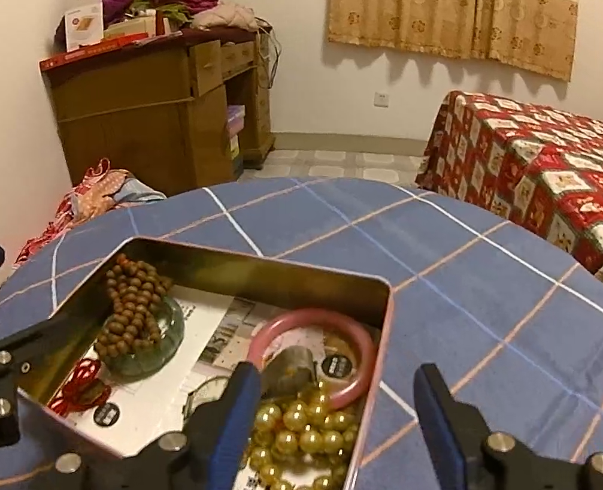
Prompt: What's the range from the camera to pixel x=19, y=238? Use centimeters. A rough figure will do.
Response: 98 centimeters

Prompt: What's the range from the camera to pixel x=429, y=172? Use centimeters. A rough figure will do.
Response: 145 centimeters

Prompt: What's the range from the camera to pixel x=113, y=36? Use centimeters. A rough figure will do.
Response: 102 centimeters

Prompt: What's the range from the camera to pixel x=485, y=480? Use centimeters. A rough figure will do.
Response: 6 centimeters

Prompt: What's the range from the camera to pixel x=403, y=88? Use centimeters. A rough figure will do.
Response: 202 centimeters

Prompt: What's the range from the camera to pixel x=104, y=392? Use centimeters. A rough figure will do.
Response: 20 centimeters

